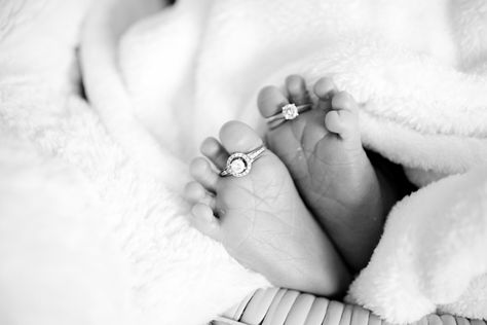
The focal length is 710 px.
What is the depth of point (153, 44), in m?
0.305
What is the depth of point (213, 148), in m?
0.266
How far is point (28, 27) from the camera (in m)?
0.303
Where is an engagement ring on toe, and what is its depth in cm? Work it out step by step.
Position in the image: (241, 163)
Endpoints: (220, 175), (264, 147)
Apparent size = √((264 - 220)² + (175 - 147)²) = 52 px
Actual size ≈ 1.9 cm
Depth = focal length × actual size / apparent size = 710 × 1.9 / 52 = 25.9 cm
